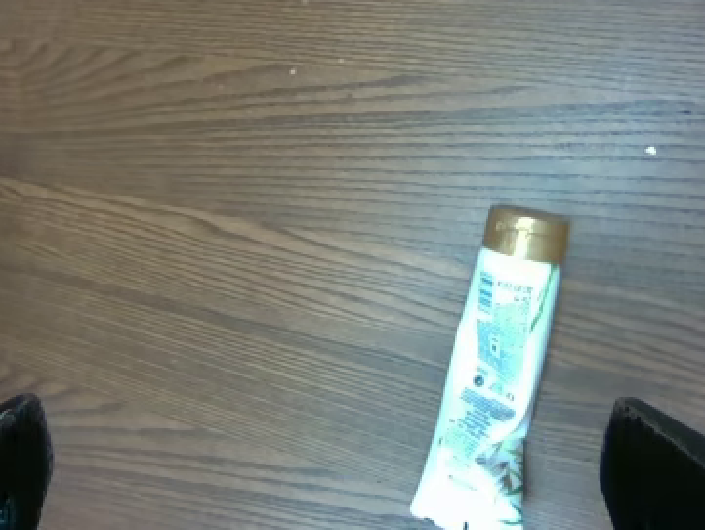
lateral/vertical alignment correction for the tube Right by 8.8 cm, down by 25.1 cm.
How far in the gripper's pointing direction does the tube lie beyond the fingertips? Roughly 20.2 cm.
